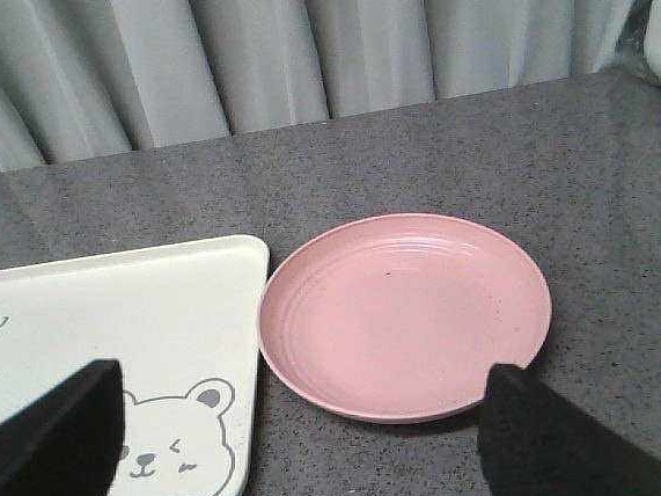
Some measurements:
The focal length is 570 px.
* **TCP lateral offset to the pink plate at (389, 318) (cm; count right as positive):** +6.2
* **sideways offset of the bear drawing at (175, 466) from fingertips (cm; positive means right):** -8.0
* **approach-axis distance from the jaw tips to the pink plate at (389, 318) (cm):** 27.4
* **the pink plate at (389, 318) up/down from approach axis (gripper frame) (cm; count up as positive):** -11.8
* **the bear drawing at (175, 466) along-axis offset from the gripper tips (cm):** 18.6
